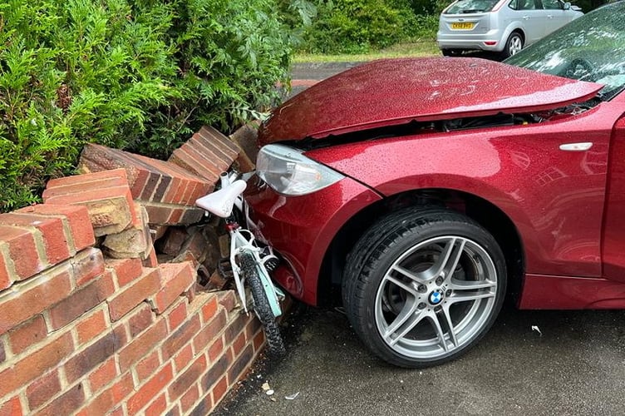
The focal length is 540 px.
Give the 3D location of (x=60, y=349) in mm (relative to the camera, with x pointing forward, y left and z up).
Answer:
(1641, 770, -430)

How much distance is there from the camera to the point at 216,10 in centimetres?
291

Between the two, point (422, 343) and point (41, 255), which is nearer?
point (41, 255)

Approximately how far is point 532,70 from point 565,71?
20 centimetres

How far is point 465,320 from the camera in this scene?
2.50m

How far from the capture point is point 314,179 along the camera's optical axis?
222cm

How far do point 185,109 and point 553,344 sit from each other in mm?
2285

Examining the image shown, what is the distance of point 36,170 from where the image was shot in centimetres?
204

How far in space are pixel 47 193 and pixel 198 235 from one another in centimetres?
90

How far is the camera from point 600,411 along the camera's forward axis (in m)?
2.18

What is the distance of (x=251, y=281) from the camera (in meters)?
2.41

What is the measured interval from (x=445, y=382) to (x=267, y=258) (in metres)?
0.97

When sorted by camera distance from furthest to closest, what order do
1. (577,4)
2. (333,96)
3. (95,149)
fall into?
1. (577,4)
2. (333,96)
3. (95,149)

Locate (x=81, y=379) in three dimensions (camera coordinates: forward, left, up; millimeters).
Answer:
(1720, 738, -549)

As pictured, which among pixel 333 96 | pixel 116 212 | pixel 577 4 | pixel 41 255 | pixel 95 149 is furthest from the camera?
pixel 577 4

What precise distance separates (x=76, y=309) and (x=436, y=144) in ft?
4.75

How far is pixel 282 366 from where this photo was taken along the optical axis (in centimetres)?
254

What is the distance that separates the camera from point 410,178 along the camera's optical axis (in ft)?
7.01

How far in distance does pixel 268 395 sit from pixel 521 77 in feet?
6.05

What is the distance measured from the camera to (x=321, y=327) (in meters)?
2.80

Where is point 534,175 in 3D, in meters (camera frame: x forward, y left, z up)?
(2.17, -0.90, 0.13)

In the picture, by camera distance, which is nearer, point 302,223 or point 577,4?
point 302,223

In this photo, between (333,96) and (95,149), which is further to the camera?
(333,96)
